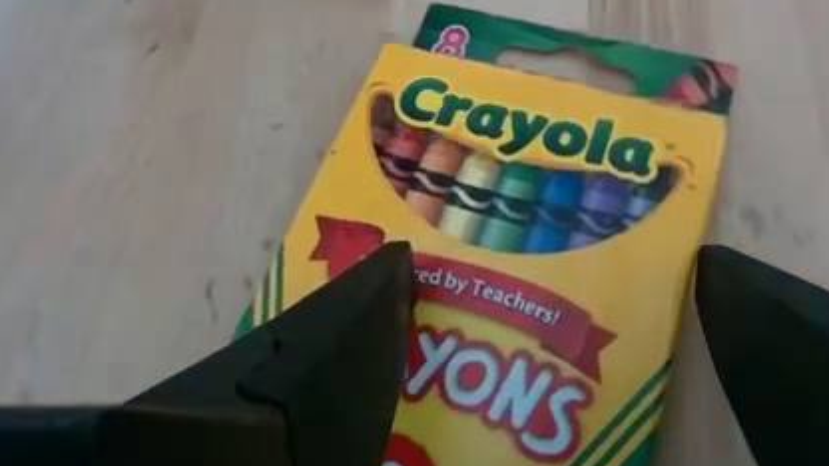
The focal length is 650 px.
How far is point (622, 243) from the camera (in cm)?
10.4
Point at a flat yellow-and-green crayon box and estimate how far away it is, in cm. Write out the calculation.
Pixel: (521, 267)
Edges: (291, 222), (681, 315)
Size in the image = √((681 − 291)² + (315 − 222)²) = 401 px
Real size ≈ 6.6 cm
Distance from the camera = focal length × real size / size in the image = 650 × 6.6 / 401 = 10.7 cm
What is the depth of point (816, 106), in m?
0.125
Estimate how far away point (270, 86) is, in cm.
13.8
